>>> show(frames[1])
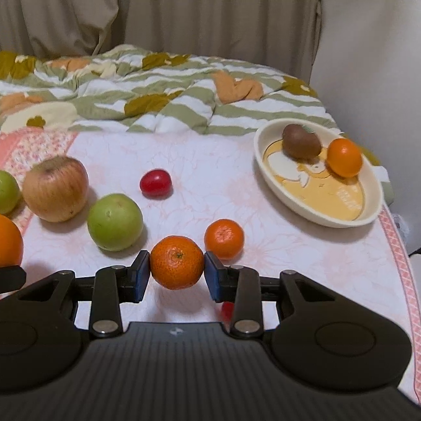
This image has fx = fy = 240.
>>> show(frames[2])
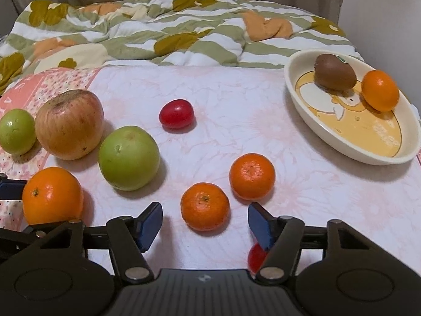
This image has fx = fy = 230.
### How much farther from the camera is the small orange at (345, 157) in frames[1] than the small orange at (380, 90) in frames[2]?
4.7 centimetres.

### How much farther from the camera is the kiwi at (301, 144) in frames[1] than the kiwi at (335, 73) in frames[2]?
4.9 centimetres.

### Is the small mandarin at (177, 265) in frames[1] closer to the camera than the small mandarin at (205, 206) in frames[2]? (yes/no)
Yes.

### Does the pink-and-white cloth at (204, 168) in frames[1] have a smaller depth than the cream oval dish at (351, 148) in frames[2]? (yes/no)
No.

